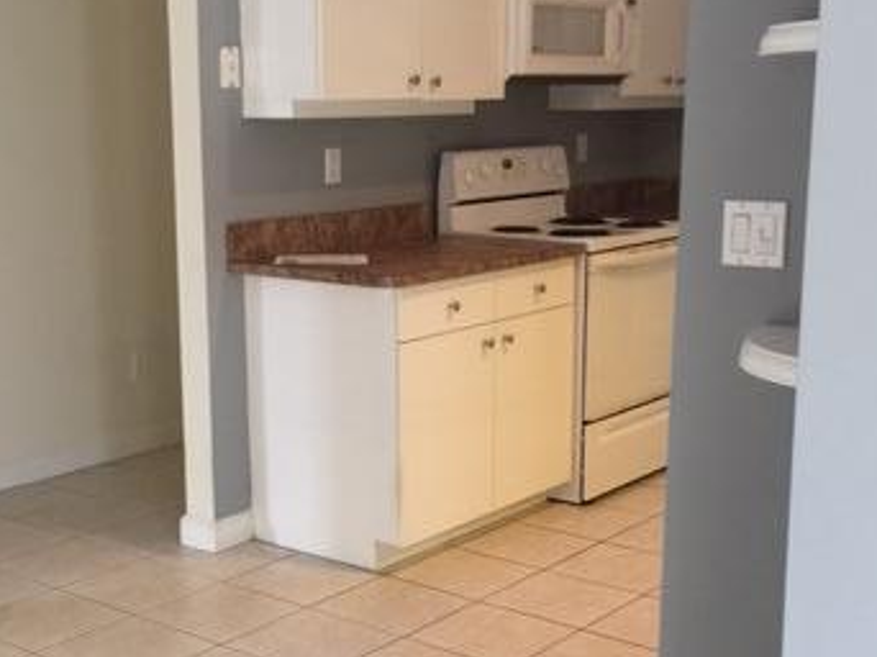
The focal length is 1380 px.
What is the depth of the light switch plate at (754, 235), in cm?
239.4
